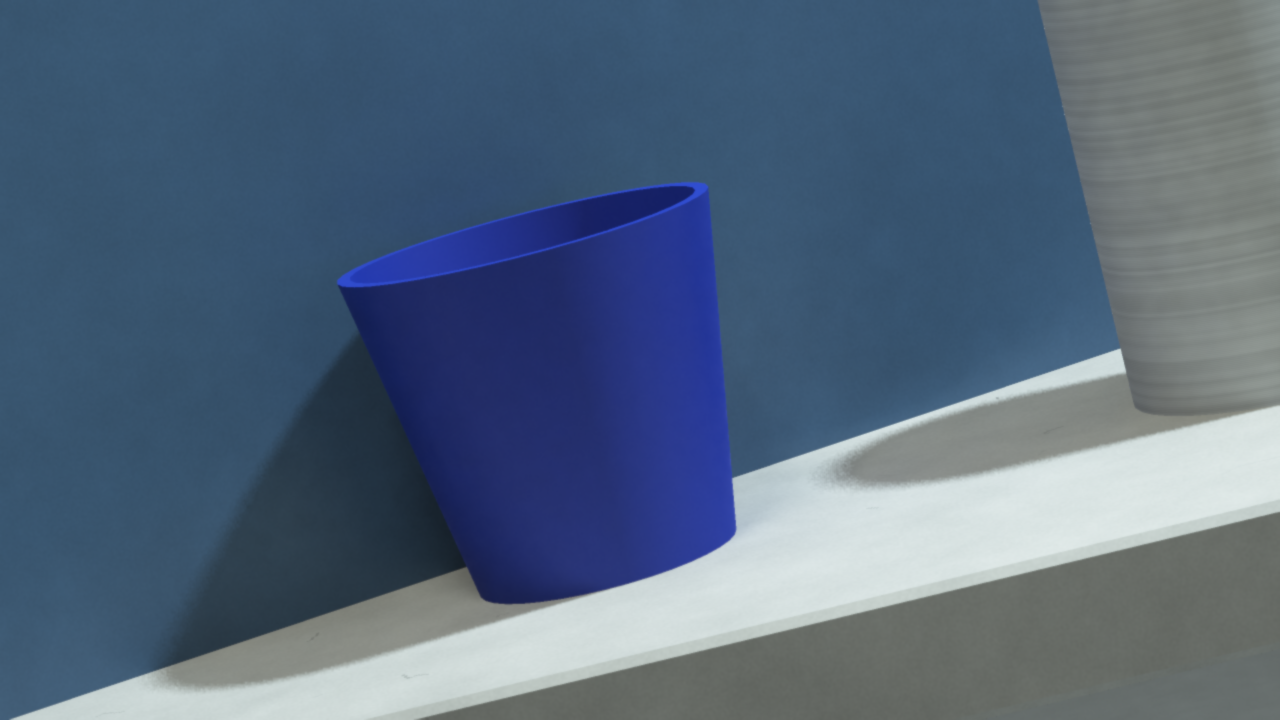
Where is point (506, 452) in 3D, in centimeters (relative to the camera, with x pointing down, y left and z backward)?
(2.0, 2.9, -83.8)

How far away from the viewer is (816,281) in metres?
0.943

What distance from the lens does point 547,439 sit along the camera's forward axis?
83.5 centimetres

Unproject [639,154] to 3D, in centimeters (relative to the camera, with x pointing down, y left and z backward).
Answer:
(-5.0, 0.0, -92.4)

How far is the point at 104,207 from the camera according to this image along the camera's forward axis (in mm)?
875

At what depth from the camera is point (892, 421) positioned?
95.3 cm

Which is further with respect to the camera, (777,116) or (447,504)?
(777,116)

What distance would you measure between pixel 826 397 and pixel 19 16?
0.220m

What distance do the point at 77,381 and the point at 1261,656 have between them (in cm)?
318.4

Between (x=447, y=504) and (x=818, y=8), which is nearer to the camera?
(x=447, y=504)

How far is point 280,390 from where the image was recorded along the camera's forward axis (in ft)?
2.929

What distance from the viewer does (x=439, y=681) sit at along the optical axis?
2.621ft

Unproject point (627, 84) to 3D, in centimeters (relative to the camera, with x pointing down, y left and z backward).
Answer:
(-6.6, 0.3, -92.2)

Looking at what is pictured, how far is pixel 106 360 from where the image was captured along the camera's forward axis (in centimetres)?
87.7

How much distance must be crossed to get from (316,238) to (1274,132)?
0.222 meters

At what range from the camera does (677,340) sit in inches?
33.16

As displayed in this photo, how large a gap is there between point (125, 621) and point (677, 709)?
164 millimetres

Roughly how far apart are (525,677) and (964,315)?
0.718 feet

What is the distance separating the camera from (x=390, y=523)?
90.4 centimetres

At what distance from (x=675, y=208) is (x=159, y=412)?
0.134 meters
